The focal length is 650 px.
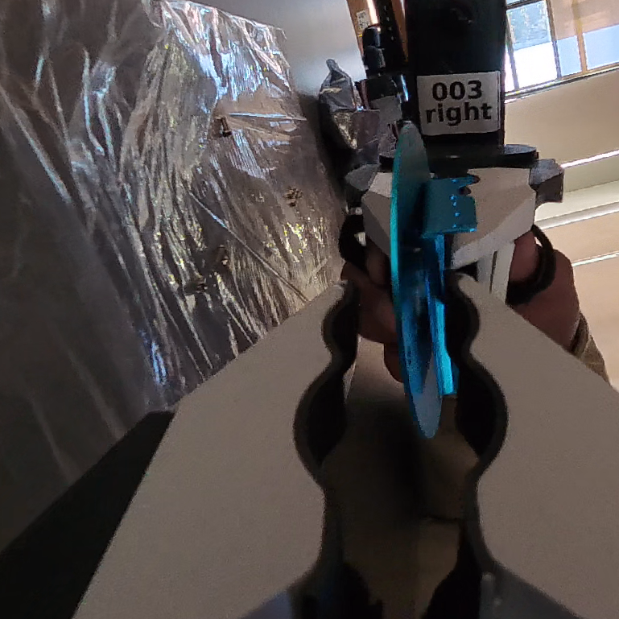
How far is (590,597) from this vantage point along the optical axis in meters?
0.063

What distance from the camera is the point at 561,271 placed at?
27.6cm

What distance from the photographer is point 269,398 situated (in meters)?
0.098

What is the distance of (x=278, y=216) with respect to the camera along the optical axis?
0.963 ft

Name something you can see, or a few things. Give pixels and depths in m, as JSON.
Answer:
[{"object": "small blue toothed bracket", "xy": [451, 216], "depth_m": 0.157}, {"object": "thin blue disc", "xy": [415, 323], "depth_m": 0.148}]

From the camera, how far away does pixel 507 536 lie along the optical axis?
71mm

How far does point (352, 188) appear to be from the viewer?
0.256 metres

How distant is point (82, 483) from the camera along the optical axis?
0.285 ft

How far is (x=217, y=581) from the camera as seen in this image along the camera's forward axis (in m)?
0.071
